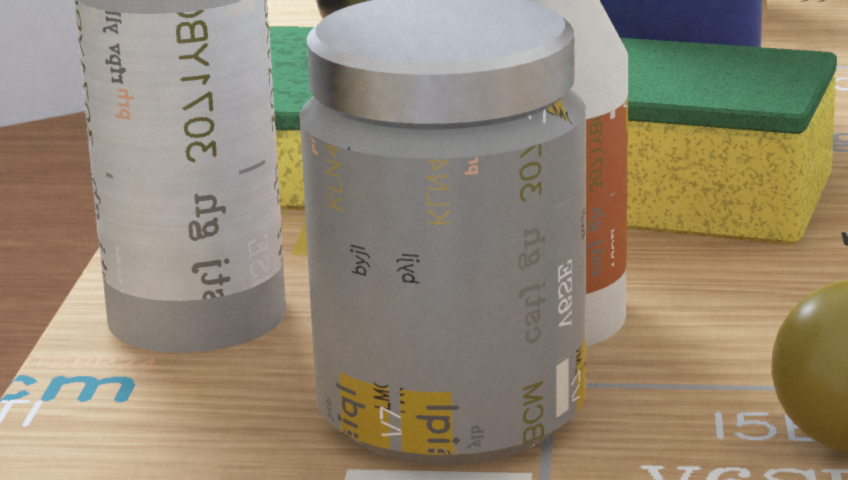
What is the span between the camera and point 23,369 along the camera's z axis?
0.51m

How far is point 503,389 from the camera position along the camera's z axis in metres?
0.45

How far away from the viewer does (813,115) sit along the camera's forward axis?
0.57 m

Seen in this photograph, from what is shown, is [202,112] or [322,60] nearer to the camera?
[322,60]

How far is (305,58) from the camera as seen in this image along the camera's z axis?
2.136 ft

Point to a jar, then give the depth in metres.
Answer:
[446,226], 0.429 metres

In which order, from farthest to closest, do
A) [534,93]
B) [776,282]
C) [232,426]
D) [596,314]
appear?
[776,282]
[596,314]
[232,426]
[534,93]

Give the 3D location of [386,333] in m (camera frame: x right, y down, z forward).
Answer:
(-0.008, 0.021, 0.442)

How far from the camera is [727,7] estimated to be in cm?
63.6

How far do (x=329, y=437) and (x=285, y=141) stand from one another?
15.2cm

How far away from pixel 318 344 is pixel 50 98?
323.5 centimetres

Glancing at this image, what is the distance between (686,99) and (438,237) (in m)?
0.17

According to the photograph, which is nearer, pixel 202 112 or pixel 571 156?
pixel 571 156

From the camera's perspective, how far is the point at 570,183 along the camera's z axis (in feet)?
1.45

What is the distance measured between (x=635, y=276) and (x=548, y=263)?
0.389ft

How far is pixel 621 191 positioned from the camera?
0.51 m

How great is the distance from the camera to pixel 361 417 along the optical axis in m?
0.46

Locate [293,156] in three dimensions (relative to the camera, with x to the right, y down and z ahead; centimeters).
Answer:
(-4.0, -2.6, 60.4)
